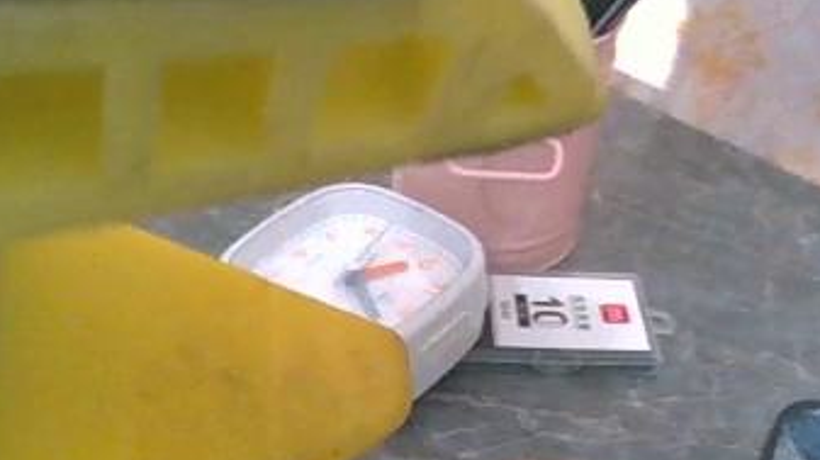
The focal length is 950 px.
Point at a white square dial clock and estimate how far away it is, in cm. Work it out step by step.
Location: (368, 273)
Edge pixels: (291, 205), (477, 338)
Apparent size = √((477 − 291)² + (338 − 205)²) = 229 px
Real size ≈ 9.5 cm
Depth = focal length × real size ÷ apparent size = 950 × 9.5 ÷ 229 = 39.4 cm
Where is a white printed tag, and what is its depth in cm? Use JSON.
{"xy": [568, 317], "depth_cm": 40.7}
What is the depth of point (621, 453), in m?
0.371
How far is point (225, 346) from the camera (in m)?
0.127
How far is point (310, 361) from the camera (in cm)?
13.1
